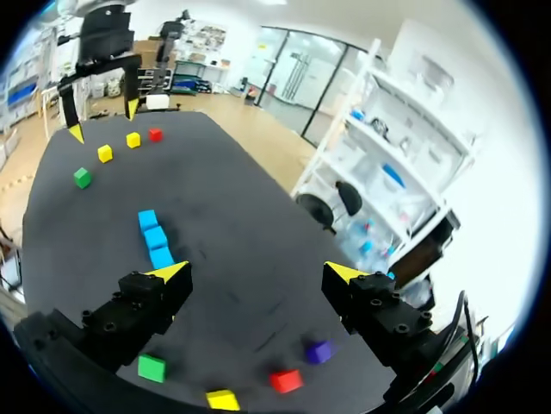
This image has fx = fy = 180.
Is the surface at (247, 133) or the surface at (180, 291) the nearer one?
the surface at (180, 291)
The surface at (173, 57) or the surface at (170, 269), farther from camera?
the surface at (173, 57)
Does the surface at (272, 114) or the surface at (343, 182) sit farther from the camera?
the surface at (272, 114)
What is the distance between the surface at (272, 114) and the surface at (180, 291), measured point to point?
3.97 m
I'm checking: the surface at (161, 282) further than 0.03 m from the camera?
yes
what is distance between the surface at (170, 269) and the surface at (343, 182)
1.31 m
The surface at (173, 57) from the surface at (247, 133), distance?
2.05 m
